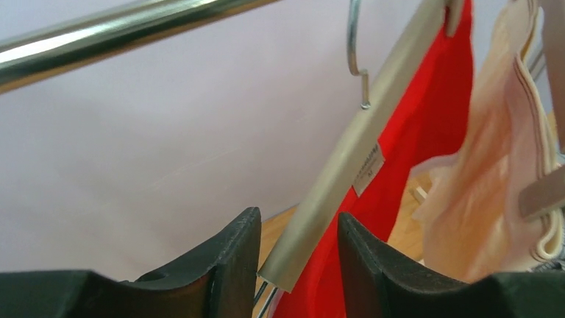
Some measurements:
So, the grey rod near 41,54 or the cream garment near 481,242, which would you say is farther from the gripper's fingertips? the cream garment
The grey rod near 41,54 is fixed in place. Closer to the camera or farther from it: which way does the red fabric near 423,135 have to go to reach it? closer
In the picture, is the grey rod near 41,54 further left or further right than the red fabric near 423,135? left
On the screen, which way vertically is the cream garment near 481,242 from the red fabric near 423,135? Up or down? down
